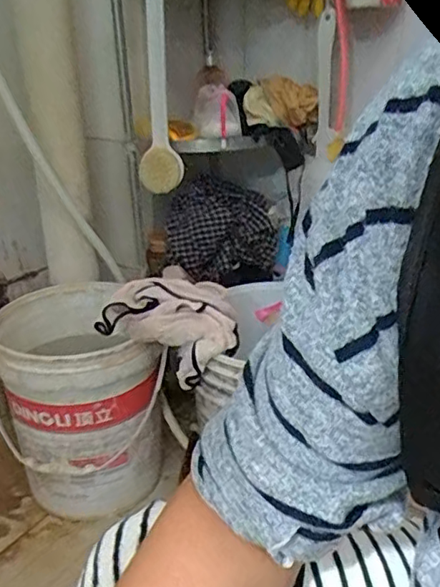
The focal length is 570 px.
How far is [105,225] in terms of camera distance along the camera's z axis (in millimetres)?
1268

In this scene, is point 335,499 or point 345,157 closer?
point 345,157

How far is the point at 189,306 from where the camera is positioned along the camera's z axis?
855mm

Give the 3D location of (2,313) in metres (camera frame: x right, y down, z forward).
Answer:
(-0.394, 0.036, 1.018)

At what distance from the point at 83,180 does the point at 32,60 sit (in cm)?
24.9

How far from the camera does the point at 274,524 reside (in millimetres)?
307

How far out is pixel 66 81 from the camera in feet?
3.619

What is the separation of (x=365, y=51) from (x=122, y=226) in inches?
24.68

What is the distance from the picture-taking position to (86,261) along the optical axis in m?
1.246

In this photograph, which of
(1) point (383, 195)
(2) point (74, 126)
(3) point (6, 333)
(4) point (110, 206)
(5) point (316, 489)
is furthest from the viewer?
(4) point (110, 206)

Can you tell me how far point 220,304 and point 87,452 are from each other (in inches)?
13.61

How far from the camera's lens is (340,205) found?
249mm

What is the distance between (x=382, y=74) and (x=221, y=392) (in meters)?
0.721

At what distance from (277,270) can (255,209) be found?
13.8cm

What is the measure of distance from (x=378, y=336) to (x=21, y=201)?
1.185 m

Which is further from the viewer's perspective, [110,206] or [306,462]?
[110,206]

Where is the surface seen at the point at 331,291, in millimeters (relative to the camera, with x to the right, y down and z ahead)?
(48, -1, 248)

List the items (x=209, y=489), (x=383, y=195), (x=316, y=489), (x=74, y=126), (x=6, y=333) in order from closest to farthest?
(x=383, y=195) < (x=316, y=489) < (x=209, y=489) < (x=6, y=333) < (x=74, y=126)

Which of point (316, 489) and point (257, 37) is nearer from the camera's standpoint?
point (316, 489)

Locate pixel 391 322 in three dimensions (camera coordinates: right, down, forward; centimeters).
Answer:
(7.2, 1.2, 24.1)

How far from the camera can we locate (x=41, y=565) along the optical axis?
3.101 feet

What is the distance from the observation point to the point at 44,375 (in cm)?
87.1

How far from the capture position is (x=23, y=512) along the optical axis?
1.070m
